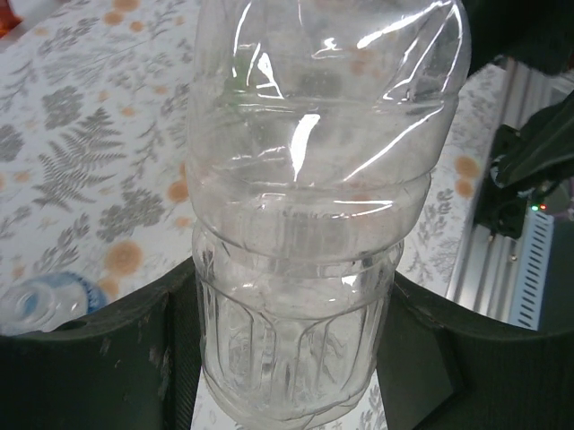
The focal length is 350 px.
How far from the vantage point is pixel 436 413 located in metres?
0.071

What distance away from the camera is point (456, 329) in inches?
2.73

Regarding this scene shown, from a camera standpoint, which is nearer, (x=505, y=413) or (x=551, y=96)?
(x=505, y=413)

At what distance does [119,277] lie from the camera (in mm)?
404

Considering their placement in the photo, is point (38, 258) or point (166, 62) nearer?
point (38, 258)

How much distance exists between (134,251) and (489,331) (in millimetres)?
412

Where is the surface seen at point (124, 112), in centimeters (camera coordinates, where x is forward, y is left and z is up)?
(48.9, 22.3, 14.5)

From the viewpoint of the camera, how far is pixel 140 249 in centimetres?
42.0

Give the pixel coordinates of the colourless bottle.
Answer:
[314,179]

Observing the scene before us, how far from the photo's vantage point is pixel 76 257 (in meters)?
0.405

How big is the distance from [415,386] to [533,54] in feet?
0.706

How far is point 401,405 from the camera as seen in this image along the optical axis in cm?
9.2

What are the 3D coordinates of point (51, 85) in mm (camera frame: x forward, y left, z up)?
(487, 325, 183)

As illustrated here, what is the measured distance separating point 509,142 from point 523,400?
63.4 cm

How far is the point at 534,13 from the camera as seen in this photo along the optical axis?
19.1cm

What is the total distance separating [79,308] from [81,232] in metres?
0.169

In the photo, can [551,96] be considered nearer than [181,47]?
No

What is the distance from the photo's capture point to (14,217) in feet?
1.350
